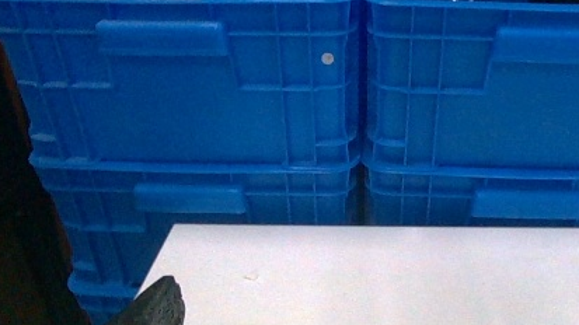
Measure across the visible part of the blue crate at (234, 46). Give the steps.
Real span ≈ 30.1 cm
Endpoints: (2, 44), (360, 48)
Span in the image = √((360 - 2)² + (48 - 44)²) = 358 px
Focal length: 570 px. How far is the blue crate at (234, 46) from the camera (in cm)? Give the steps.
Distance from the camera = focal length × real span / span in the image = 570 × 30.1 / 358 = 47.9 cm
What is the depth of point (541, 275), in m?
0.486
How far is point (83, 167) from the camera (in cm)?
52.1
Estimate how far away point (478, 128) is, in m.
0.511
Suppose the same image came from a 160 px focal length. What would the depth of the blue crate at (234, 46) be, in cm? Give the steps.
Distance from the camera = focal length × real span / span in the image = 160 × 30.1 / 358 = 13.5 cm
